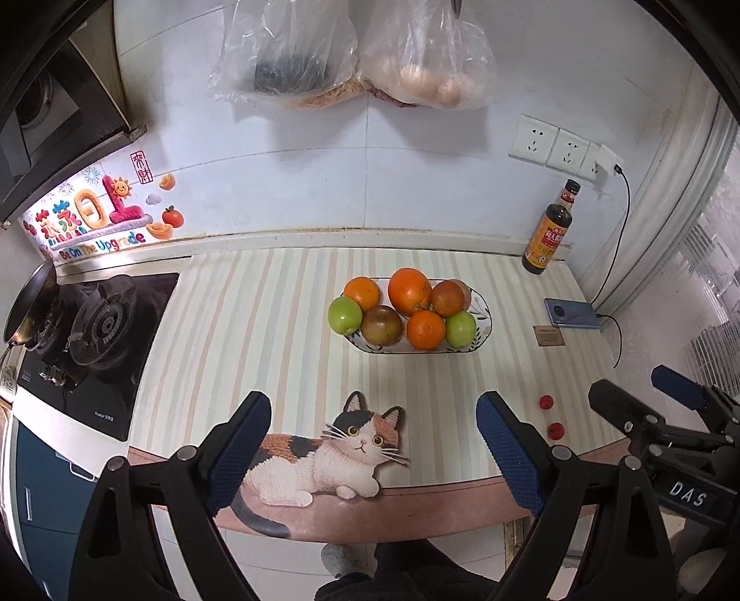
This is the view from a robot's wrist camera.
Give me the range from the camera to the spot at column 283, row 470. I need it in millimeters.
~347 mm
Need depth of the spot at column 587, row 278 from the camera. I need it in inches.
~23.0 in
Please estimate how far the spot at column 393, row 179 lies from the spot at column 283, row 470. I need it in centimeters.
~52.0 cm
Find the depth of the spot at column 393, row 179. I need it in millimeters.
~483 mm
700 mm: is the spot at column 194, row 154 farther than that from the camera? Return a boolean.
False
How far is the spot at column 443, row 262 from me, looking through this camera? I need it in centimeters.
~59.2 cm
